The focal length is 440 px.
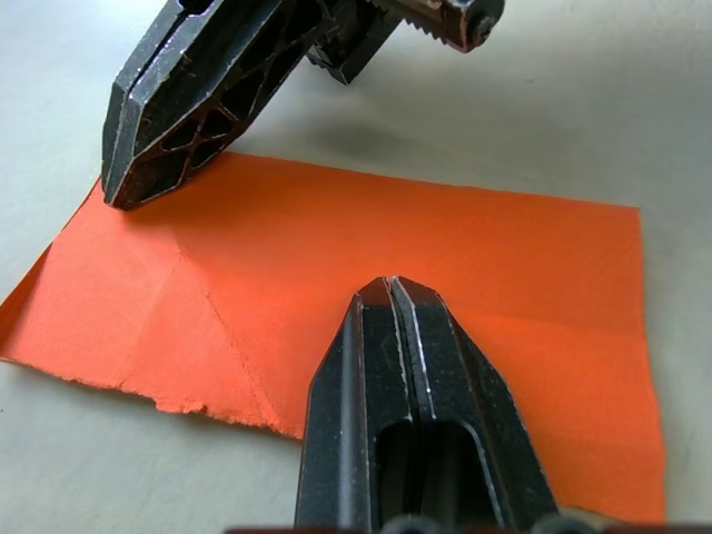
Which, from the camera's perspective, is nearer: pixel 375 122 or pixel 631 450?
pixel 631 450

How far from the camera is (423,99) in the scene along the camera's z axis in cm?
13.4

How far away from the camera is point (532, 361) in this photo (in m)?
0.09

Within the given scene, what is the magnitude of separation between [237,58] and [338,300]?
5.9cm

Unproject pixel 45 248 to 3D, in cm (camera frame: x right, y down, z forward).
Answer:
(-8.2, -0.4, 11.5)

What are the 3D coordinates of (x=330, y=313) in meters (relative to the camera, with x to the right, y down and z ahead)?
(-0.005, 0.010, 0.096)

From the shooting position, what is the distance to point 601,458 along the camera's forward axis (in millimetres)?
76

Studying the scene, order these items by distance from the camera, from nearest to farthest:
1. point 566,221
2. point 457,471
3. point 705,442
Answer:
point 457,471, point 705,442, point 566,221

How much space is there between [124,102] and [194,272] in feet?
0.15

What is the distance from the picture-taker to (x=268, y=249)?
106mm

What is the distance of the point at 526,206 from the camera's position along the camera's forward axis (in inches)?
4.34

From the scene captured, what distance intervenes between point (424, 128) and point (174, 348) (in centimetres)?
9.0

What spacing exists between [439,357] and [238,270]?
56mm

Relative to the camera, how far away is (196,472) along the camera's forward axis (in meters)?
0.09

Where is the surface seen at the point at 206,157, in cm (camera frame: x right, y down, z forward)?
(-4.0, -2.9, 11.8)

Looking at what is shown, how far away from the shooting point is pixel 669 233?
0.10 m

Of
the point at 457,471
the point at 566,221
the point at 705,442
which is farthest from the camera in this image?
the point at 566,221

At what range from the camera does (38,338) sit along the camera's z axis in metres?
0.10

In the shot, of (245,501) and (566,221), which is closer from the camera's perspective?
(245,501)

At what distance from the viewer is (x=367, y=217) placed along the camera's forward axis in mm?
110

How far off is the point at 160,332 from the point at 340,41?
0.09m

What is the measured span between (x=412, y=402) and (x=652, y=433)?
5.2cm
